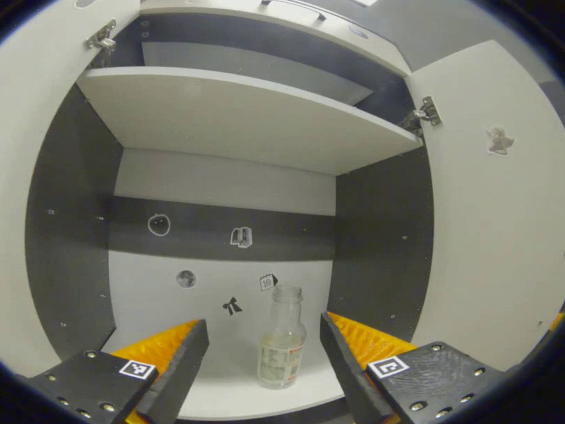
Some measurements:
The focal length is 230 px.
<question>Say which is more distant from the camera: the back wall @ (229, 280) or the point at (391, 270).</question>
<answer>back wall @ (229, 280)</answer>
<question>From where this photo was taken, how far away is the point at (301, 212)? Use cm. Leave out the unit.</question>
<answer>50.5</answer>
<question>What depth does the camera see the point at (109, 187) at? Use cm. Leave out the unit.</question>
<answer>31.9</answer>
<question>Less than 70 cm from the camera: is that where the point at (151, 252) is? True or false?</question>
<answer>true</answer>
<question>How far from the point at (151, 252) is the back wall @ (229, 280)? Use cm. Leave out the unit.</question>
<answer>16.8</answer>
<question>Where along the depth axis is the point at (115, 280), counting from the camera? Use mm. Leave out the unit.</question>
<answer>332</answer>
